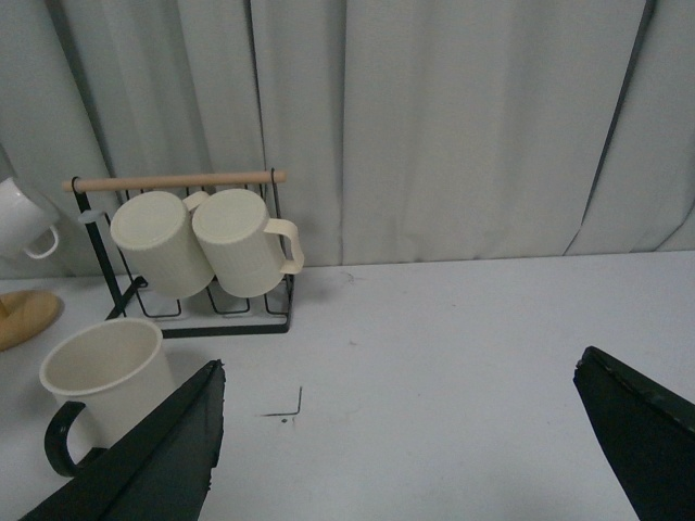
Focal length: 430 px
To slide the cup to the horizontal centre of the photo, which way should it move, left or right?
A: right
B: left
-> A
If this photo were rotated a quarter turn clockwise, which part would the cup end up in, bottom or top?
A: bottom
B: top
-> B
